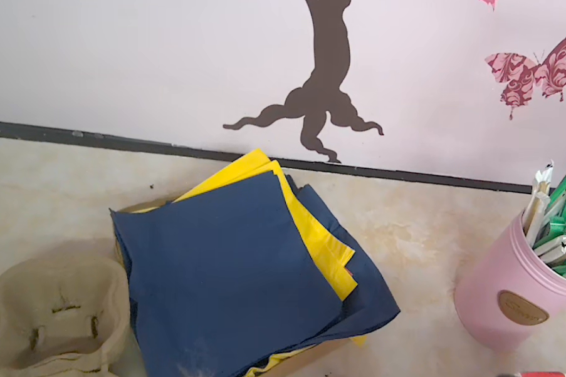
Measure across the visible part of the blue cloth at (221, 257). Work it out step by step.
Actual span ≈ 19.1 cm
Edge pixels: (205, 194), (250, 366)
Span in pixels = √((250 − 205)² + (366 − 194)²) = 178 px
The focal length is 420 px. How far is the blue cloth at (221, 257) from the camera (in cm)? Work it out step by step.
Depth = focal length × actual span / span in pixels = 420 × 19.1 / 178 = 45.1 cm
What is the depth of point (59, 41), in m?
0.51
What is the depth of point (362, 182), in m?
0.67
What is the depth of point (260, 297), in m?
0.44
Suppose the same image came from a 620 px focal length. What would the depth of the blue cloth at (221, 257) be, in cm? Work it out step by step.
Depth = focal length × actual span / span in pixels = 620 × 19.1 / 178 = 66.5 cm
